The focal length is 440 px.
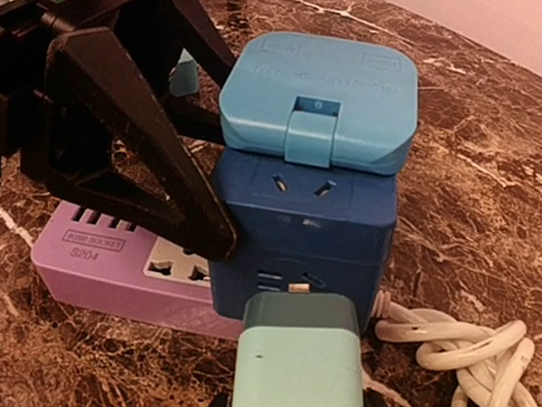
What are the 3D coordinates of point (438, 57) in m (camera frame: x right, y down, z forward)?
(0.167, -0.145, 0.405)

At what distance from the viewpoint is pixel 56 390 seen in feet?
0.572

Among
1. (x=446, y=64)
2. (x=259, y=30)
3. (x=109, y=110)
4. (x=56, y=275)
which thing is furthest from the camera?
(x=259, y=30)

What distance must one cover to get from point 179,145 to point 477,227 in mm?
195

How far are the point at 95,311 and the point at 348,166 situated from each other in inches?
5.78

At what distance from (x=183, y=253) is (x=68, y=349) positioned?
0.246 ft

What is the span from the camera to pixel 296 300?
0.332 ft

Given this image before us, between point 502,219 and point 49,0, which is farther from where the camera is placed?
point 502,219

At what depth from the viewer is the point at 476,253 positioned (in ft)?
0.764

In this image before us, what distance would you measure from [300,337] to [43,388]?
15.0 centimetres

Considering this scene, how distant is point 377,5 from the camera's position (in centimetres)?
50.5

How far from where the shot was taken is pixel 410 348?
0.633ft

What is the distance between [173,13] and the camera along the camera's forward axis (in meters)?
0.162

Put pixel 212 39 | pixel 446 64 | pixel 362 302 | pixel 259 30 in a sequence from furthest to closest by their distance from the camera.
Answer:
pixel 259 30 > pixel 446 64 > pixel 212 39 > pixel 362 302

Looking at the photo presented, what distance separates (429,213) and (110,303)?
185 mm

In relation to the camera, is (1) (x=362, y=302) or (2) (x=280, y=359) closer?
(2) (x=280, y=359)

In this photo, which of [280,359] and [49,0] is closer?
[280,359]

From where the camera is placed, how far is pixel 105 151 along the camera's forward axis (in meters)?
0.153

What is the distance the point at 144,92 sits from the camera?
12.5 cm

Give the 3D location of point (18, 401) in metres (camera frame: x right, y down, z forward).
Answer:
(-0.116, 0.091, 0.168)

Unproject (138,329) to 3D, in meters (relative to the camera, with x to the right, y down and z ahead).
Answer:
(-0.063, 0.060, 0.200)

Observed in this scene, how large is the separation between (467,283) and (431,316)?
0.039 metres

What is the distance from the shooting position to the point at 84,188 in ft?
0.474
